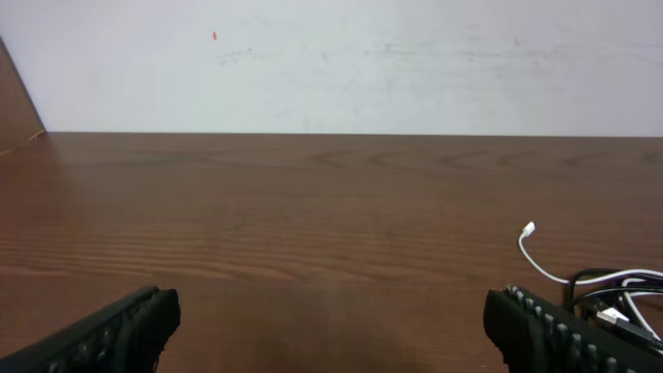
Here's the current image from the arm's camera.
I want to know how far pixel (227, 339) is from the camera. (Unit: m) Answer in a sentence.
Pixel (227, 339) appears at a camera distance of 0.267 metres.
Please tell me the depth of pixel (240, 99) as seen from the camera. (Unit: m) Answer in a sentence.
The range from the camera to pixel (240, 99) is 0.585 metres.
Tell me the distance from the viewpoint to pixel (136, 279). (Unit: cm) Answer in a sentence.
The range from the camera to pixel (136, 279) is 32.0 centimetres.
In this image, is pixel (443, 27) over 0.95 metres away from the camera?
nope
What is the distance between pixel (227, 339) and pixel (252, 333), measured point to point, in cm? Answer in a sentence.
Pixel (227, 339) and pixel (252, 333) are 2.0 centimetres apart.
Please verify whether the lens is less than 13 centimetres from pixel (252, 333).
nope
